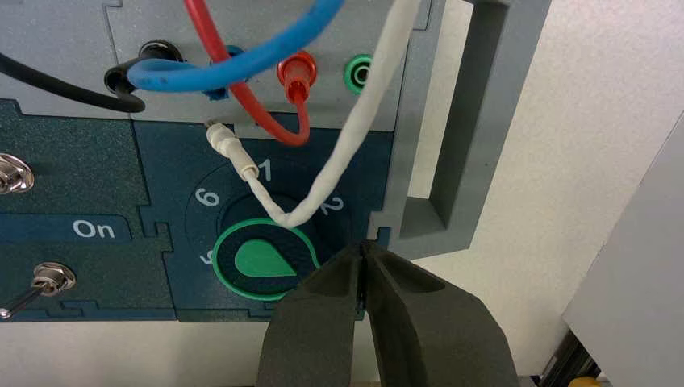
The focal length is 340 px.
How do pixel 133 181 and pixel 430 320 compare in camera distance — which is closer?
pixel 430 320

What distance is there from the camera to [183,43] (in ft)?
0.38

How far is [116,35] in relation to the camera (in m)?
0.11

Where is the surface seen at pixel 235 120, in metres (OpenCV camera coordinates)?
(-0.039, -0.027, 0.129)

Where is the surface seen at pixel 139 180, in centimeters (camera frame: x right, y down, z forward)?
(-8.1, -0.5, 13.7)

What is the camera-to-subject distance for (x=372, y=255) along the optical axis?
11.8 cm

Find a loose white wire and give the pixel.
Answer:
(323, 193)

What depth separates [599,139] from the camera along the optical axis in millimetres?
242

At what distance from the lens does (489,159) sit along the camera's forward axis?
0.14 m

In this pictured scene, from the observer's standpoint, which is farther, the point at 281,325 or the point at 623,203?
the point at 623,203

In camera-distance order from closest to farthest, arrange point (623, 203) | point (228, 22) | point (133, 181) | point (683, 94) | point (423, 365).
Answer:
1. point (423, 365)
2. point (228, 22)
3. point (133, 181)
4. point (683, 94)
5. point (623, 203)

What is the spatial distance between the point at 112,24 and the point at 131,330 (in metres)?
0.29

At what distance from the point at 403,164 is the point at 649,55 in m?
0.20

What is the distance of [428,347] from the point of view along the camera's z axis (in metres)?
0.07

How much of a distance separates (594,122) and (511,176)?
6.4 centimetres

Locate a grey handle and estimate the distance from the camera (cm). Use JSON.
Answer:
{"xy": [467, 144], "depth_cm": 14.4}

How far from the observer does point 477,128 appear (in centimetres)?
13.8

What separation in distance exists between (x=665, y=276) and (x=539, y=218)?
0.291ft

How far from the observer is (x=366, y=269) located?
121 mm
